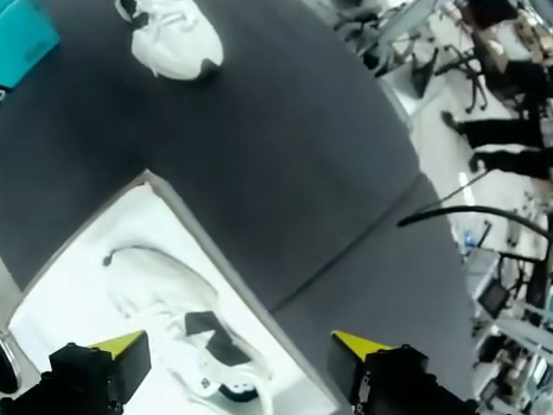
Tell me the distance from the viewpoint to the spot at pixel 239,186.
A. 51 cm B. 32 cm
B
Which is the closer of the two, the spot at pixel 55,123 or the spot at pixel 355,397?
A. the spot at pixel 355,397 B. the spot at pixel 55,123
A
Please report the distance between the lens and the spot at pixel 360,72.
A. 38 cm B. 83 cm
A
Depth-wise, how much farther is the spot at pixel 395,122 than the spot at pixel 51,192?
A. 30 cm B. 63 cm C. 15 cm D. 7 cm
C
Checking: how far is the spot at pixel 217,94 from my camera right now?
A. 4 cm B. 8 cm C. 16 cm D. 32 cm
D
